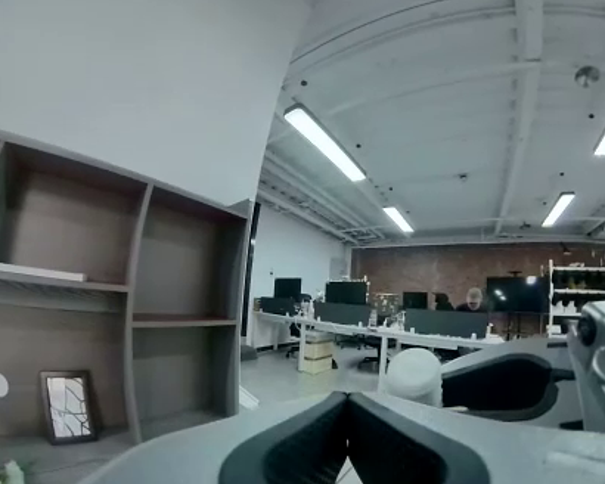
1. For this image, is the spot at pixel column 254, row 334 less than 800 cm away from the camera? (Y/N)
Y
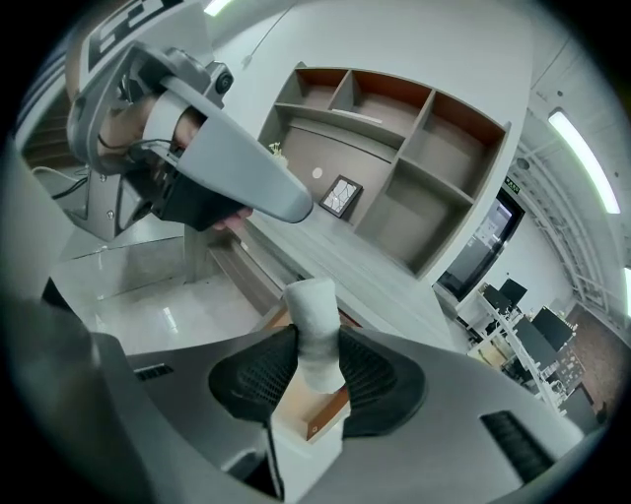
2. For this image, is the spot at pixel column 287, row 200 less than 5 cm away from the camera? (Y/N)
N
